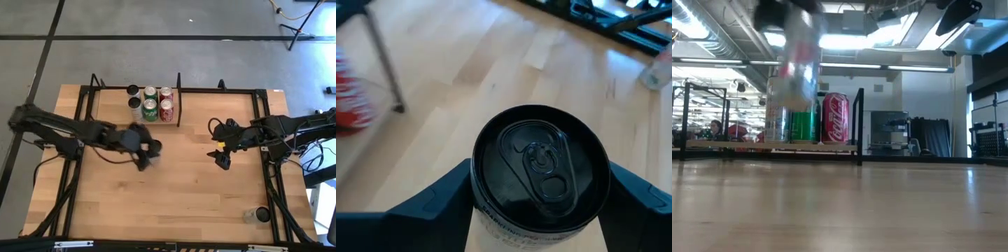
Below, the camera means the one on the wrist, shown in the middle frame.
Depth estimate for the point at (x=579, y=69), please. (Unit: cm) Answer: Close to 48.3 cm.
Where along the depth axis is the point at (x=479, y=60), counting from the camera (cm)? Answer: Around 44.9 cm.
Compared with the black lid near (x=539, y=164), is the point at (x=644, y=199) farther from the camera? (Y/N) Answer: N
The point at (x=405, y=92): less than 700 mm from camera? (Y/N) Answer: Y
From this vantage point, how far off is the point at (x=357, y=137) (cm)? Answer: Maybe 28.5 cm.
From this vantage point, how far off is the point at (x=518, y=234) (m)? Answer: Roughly 0.078 m from the viewpoint.
